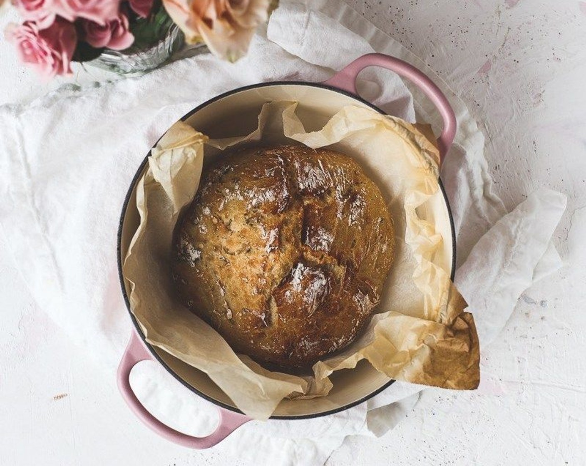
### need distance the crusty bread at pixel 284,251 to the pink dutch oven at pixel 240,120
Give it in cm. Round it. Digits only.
12

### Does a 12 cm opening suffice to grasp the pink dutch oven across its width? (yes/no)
No

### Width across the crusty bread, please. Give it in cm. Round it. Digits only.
17

